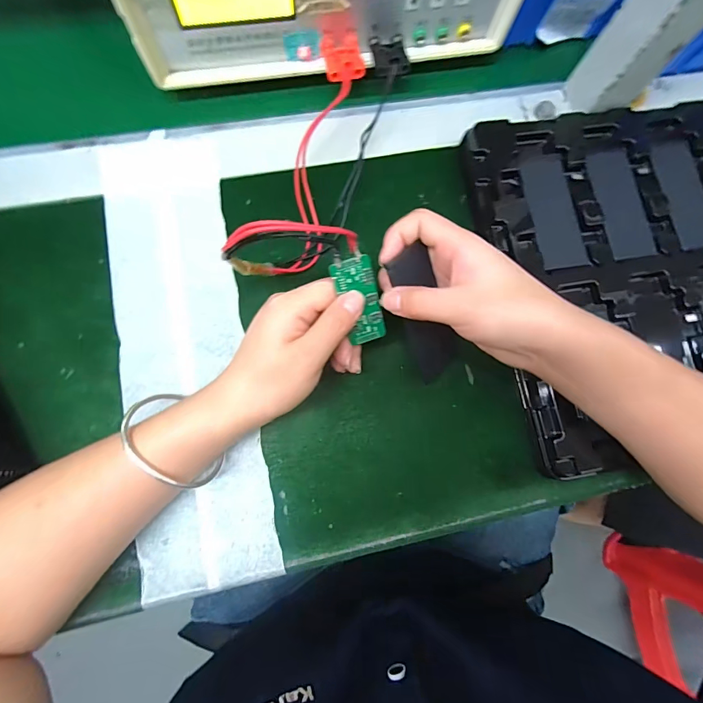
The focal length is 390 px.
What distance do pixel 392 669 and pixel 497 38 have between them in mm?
474

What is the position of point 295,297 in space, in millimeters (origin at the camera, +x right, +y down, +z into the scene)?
(-33, -32, 232)

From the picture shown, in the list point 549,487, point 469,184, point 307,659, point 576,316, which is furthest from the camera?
point 469,184

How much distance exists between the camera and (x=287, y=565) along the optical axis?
266 mm

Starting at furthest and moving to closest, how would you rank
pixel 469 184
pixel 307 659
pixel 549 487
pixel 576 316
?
pixel 469 184 → pixel 549 487 → pixel 307 659 → pixel 576 316

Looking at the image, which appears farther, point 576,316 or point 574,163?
point 574,163

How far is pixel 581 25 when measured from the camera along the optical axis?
35.1 cm

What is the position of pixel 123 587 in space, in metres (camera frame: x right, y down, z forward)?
(-0.150, 0.155, 0.256)

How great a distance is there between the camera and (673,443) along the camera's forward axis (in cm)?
22.8

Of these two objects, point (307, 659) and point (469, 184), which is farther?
point (469, 184)

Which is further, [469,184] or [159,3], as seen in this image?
[469,184]

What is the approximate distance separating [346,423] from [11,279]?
10.49 inches

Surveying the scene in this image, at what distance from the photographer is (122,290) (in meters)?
0.292

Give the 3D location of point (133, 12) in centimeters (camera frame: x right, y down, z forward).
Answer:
(-14.1, -21.9, 25.1)

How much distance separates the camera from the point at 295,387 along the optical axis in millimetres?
226

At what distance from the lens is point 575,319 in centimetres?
21.8

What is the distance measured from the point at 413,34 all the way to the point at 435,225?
19.5 centimetres

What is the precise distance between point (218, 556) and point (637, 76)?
0.461m

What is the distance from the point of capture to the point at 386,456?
28.5 cm

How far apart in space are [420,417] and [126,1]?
33.5 cm

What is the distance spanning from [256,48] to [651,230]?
1.120 feet

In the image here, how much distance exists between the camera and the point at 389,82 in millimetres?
307

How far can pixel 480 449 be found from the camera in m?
0.293
